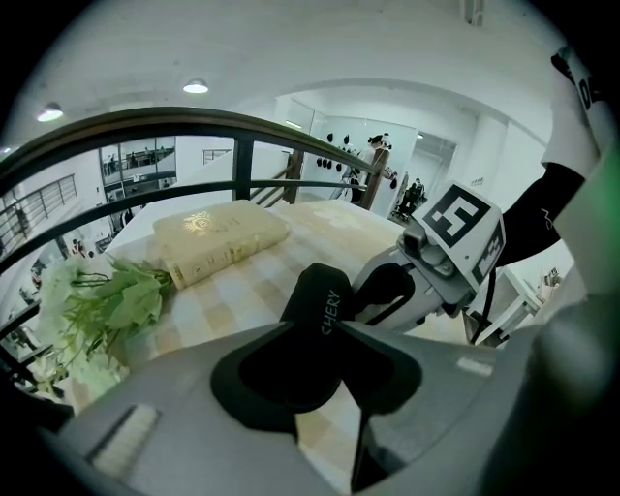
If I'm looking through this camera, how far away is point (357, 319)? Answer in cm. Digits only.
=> 15
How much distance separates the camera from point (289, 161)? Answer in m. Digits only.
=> 2.26
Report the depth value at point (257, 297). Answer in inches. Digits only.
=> 7
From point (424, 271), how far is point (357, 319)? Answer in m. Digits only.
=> 0.09
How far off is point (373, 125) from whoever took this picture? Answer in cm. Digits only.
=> 267
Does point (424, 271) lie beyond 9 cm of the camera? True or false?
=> True
